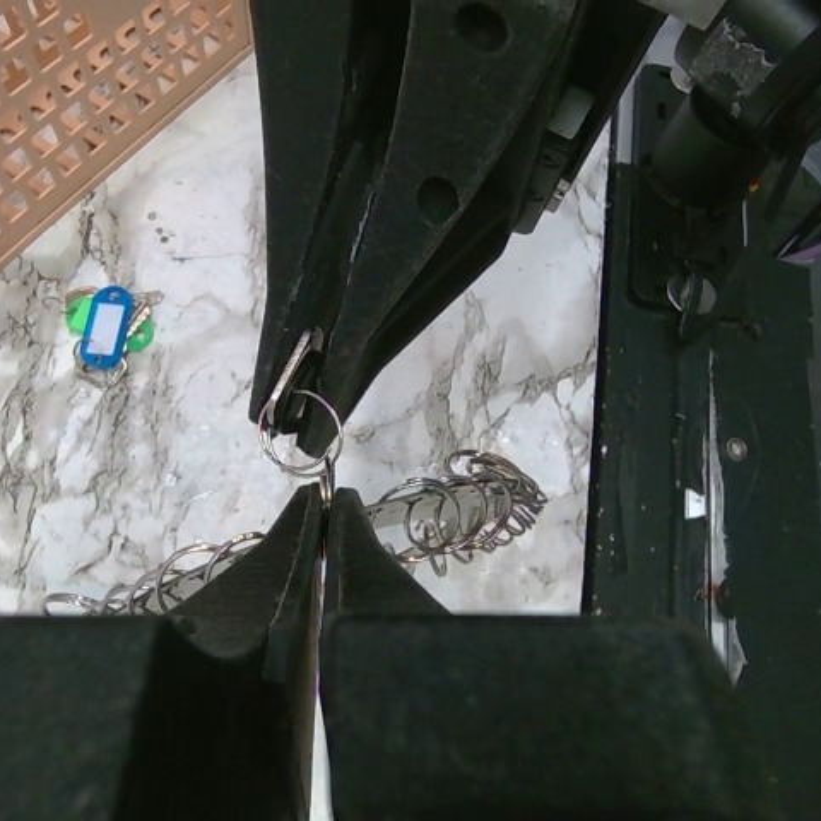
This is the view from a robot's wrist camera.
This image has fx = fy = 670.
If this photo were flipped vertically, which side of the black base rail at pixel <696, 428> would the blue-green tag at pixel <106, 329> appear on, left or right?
Left.
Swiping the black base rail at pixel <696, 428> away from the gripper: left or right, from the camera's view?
Right.
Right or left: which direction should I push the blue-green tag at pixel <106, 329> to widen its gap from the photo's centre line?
Left.
